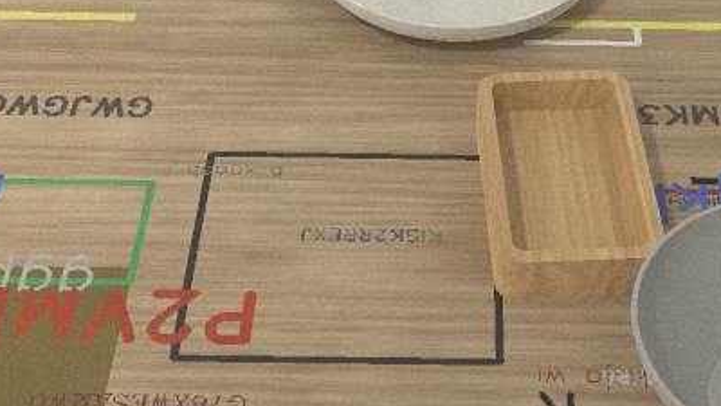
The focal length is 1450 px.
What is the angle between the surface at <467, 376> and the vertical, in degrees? 90°
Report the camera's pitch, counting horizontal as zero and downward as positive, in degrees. 44°
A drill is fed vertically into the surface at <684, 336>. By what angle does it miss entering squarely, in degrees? 48°
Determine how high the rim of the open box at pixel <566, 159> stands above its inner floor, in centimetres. 1.7 cm
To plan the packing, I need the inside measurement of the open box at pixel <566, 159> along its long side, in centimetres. 10.2 cm
